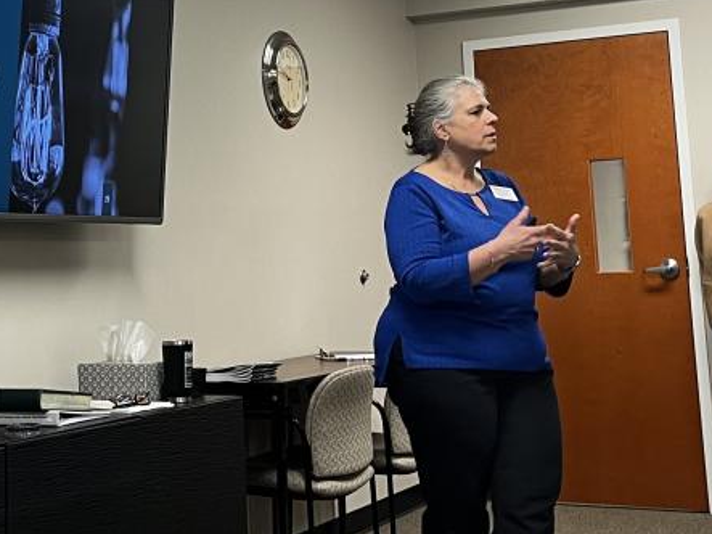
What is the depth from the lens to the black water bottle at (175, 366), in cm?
332.8
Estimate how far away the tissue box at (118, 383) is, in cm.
317.4
